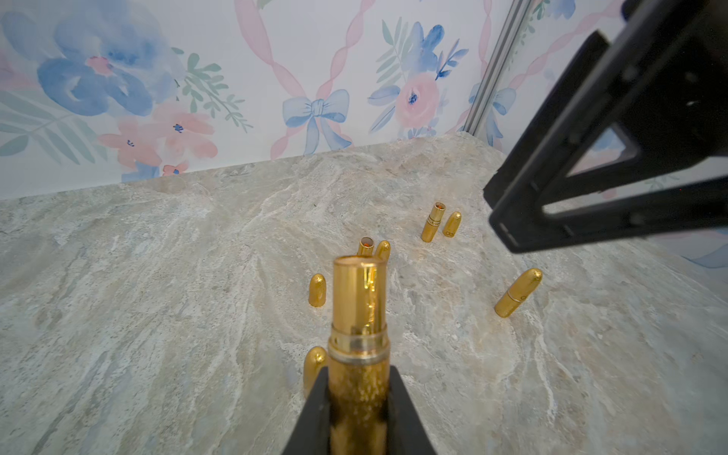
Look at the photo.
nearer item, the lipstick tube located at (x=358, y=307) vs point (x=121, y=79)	the lipstick tube located at (x=358, y=307)
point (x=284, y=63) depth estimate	42.8cm
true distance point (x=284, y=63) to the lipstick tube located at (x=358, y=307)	47.3cm
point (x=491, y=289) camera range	34.2cm
